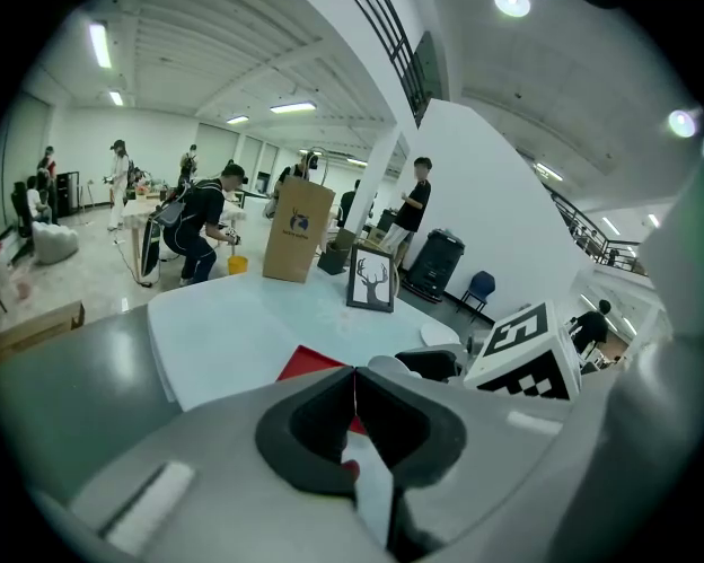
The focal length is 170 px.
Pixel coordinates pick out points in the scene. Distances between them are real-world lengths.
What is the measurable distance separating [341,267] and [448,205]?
2.851 m

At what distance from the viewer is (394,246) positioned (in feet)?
7.052

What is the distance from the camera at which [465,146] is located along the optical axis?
2181 millimetres

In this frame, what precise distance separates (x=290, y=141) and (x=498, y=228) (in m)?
5.766

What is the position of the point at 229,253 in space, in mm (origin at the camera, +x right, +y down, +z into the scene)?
(-1846, -429, 2237)

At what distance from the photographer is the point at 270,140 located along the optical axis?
401.6 cm

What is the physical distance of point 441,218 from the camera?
2.652m

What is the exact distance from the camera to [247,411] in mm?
51

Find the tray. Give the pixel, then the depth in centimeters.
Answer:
(311,363), 27.0 centimeters

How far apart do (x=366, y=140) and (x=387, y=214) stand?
2305mm

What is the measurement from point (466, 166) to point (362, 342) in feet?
11.308

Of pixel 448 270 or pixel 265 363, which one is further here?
pixel 448 270

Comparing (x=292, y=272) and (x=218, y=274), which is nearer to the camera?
(x=292, y=272)

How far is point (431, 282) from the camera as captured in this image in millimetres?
2426

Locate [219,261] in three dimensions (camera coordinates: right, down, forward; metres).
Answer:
(-1.799, -0.279, 1.969)

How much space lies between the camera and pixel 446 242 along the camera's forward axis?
2231 millimetres

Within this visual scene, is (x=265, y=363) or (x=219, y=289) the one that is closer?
(x=265, y=363)

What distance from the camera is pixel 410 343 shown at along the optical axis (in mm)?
415
